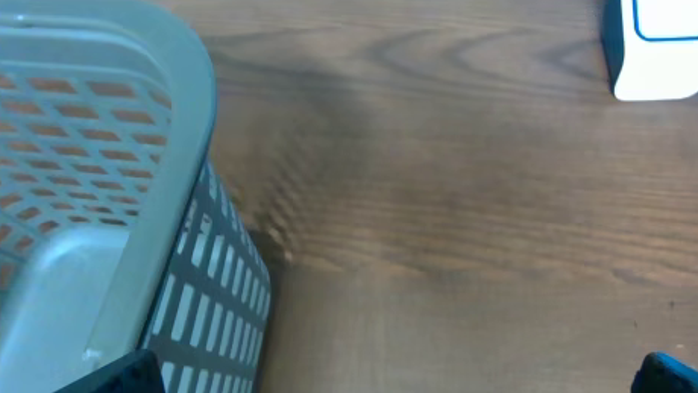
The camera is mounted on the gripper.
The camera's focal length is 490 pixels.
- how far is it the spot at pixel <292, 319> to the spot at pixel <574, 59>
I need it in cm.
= 40
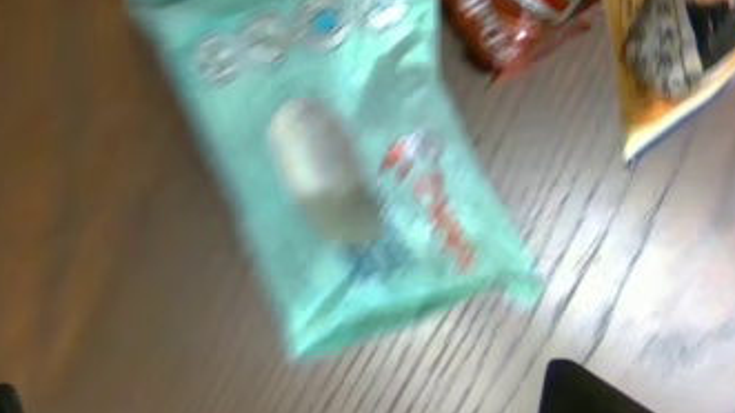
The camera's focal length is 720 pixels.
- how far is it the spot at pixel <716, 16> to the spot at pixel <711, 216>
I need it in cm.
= 11
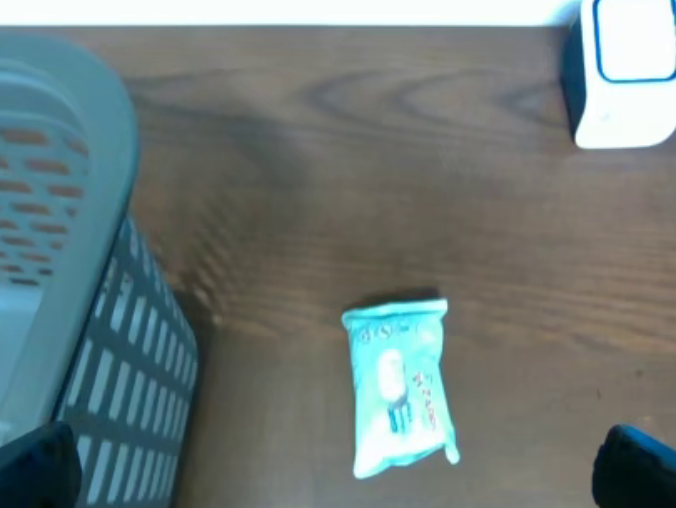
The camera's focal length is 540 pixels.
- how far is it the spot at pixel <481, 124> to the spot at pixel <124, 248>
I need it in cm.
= 39
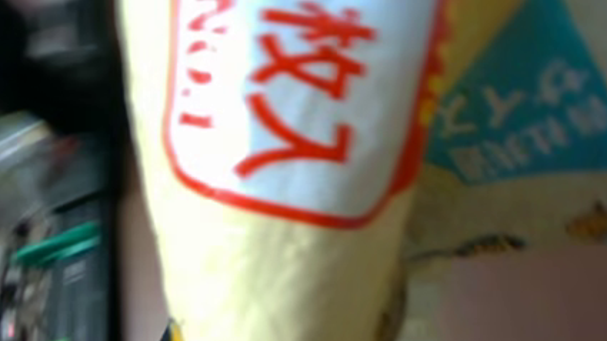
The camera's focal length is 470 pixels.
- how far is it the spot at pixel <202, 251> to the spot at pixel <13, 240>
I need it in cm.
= 42
